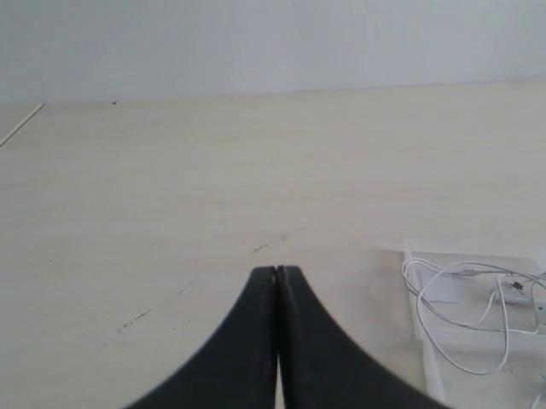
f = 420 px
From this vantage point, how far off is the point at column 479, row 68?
64.5 cm

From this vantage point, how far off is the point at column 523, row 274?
34.0 cm

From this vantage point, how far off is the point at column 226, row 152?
52.6 cm

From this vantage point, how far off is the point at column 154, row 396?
6.1 cm

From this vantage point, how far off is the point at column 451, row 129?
54.5 cm

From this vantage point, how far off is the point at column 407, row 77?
65.3 cm

